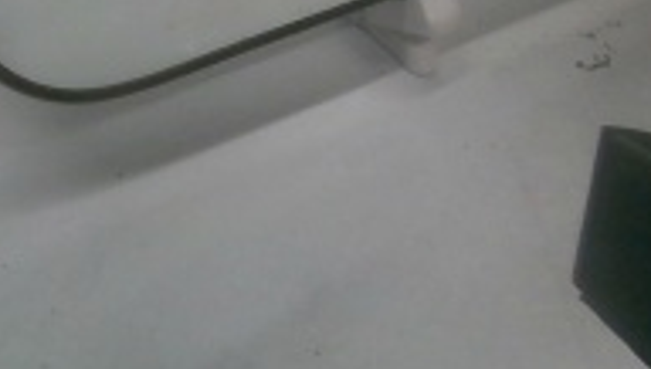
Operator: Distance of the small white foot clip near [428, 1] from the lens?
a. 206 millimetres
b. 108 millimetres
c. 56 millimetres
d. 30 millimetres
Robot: a. 206 millimetres
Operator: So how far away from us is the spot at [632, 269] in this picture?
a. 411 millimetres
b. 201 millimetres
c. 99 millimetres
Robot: c. 99 millimetres
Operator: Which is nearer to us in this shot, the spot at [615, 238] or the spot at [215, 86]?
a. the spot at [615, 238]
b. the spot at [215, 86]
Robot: a. the spot at [615, 238]
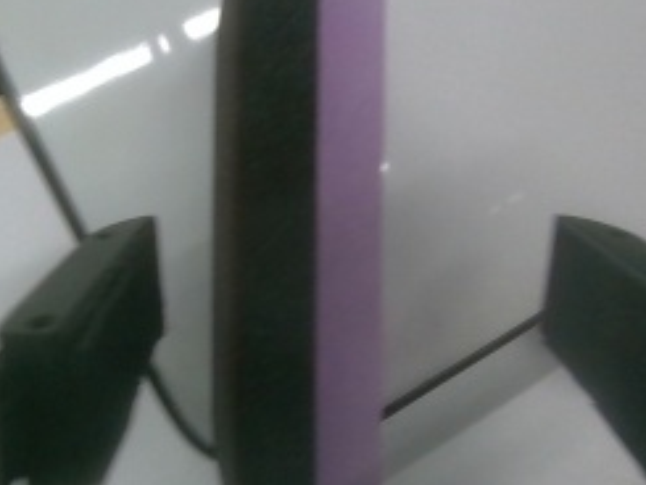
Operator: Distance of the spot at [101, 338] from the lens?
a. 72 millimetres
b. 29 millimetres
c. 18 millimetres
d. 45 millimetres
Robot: a. 72 millimetres
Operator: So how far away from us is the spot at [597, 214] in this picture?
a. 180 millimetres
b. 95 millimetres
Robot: a. 180 millimetres
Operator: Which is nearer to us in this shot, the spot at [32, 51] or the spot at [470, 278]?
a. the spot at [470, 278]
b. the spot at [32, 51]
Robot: b. the spot at [32, 51]
